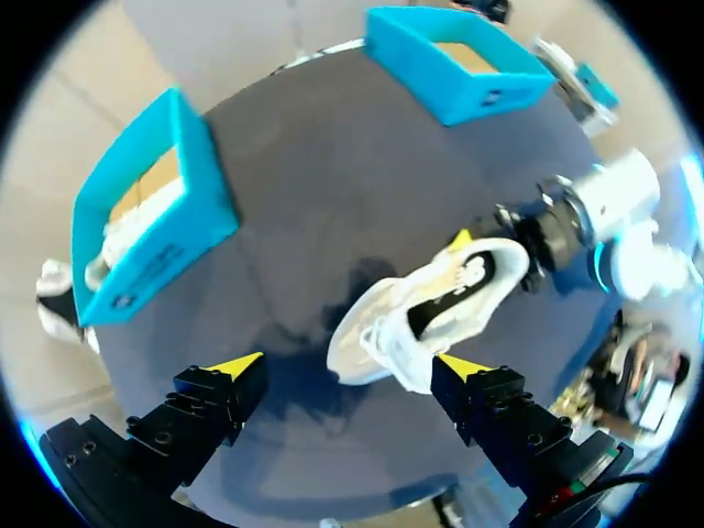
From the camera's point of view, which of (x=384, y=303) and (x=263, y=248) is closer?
(x=384, y=303)

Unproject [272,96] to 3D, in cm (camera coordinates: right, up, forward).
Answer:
(-16.2, 36.1, 36.6)

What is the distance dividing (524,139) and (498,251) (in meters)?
0.359

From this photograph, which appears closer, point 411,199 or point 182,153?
point 182,153

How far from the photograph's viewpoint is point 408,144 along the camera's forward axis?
1.155ft

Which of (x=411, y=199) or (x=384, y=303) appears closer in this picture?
(x=384, y=303)

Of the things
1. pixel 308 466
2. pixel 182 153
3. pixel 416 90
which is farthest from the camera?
pixel 416 90

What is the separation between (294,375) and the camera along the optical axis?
32.1cm

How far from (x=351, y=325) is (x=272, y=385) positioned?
17.2cm

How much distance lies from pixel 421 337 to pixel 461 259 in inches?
4.55

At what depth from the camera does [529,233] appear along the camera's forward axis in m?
0.217

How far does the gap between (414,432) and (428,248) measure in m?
0.307

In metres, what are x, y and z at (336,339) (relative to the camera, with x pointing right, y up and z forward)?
(-0.018, -0.088, 0.286)

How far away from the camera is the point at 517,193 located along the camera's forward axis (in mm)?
345

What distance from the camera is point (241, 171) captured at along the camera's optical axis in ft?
1.148

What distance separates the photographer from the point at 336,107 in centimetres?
36.1

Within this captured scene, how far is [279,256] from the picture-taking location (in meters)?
0.336

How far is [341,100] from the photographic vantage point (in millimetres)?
362

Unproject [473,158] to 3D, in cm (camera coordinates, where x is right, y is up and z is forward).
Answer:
(22.7, 20.4, 35.0)

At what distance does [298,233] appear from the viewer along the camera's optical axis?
339 mm

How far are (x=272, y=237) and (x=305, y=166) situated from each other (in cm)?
12.7

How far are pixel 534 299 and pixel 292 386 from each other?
0.445 m

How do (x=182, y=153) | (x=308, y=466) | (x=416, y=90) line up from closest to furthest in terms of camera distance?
(x=182, y=153), (x=308, y=466), (x=416, y=90)
